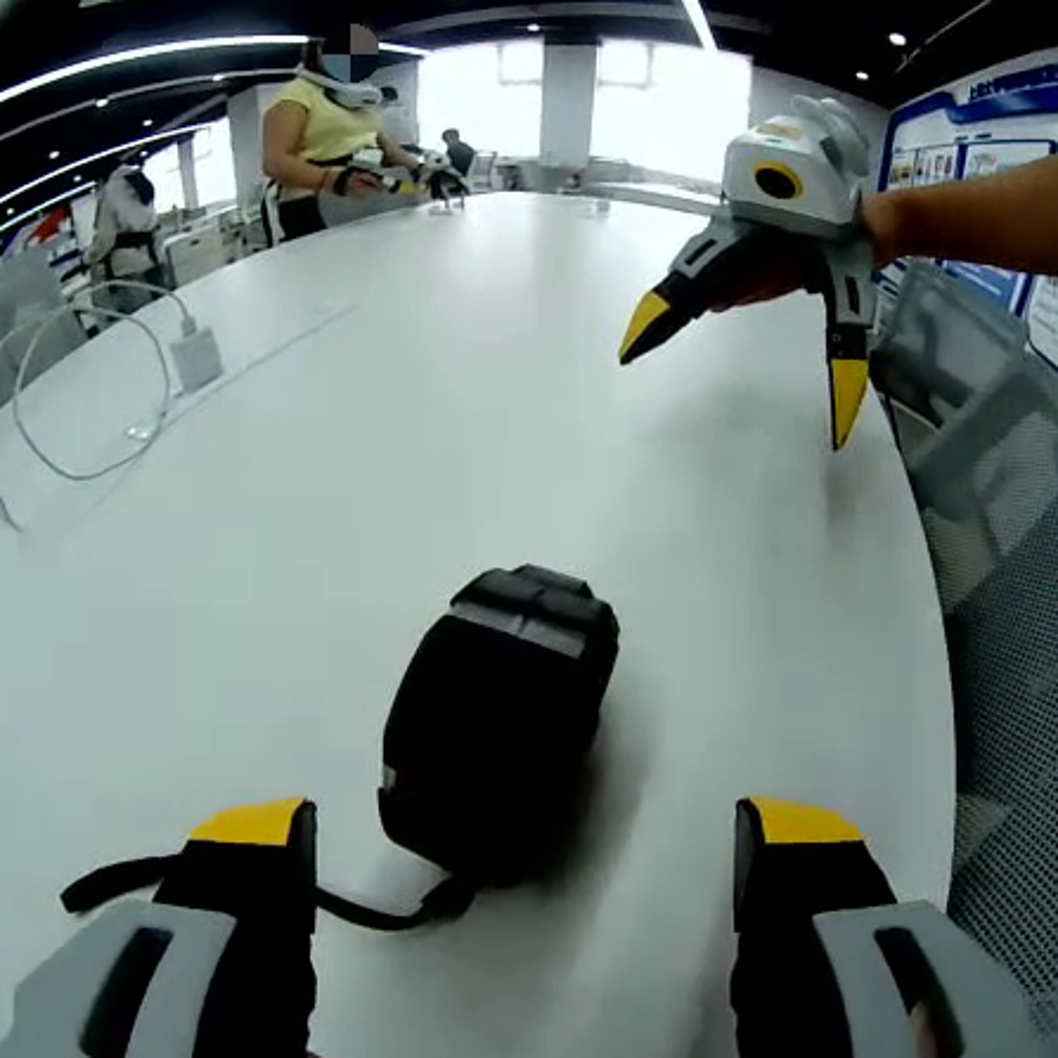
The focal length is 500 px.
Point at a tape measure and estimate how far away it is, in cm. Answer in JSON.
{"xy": [500, 746], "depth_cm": 10.0}
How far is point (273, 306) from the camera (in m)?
0.537
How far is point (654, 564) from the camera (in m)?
0.247
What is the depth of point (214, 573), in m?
0.230
